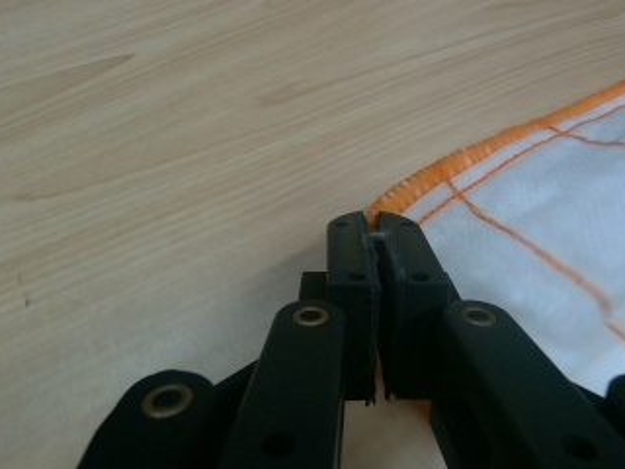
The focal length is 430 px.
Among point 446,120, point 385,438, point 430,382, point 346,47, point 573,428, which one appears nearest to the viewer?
point 573,428

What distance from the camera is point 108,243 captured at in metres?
0.14

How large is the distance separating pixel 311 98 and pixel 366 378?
0.387ft

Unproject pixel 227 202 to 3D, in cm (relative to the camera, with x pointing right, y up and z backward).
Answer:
(-2.9, 1.1, -14.5)

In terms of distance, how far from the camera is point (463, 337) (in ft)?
0.22

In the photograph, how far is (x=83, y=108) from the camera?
16.9 centimetres

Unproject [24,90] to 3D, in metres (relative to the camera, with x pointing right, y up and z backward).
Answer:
(-0.116, 0.058, -0.175)

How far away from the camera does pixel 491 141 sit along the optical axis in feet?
0.49

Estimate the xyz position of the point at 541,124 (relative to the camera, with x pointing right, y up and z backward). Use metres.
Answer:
(0.087, 0.042, -0.156)

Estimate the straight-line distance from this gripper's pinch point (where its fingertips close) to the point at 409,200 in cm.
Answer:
3.1

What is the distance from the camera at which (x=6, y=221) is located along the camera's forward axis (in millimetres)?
145

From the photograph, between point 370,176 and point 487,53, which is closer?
point 370,176

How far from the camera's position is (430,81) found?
0.555ft

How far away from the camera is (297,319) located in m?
0.07

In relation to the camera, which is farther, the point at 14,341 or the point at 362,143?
the point at 362,143

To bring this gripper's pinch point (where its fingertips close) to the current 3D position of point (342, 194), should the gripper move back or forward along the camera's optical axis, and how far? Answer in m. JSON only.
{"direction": "forward", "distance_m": 0.032}

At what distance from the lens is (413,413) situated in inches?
4.34

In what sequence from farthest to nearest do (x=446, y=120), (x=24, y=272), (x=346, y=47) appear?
(x=346, y=47) > (x=446, y=120) > (x=24, y=272)

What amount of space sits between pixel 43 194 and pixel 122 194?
0.03 metres

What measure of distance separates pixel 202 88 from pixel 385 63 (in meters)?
0.08

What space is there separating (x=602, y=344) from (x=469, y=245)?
4.0cm

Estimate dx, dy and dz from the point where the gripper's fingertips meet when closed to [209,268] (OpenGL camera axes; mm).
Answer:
(-46, -3, -20)

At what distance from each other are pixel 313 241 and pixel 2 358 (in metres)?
0.10

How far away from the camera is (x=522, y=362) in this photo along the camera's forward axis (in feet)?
0.20

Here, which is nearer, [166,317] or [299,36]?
[166,317]

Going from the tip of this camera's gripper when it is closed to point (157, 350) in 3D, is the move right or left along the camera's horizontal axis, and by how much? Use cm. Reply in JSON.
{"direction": "left", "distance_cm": 5.8}
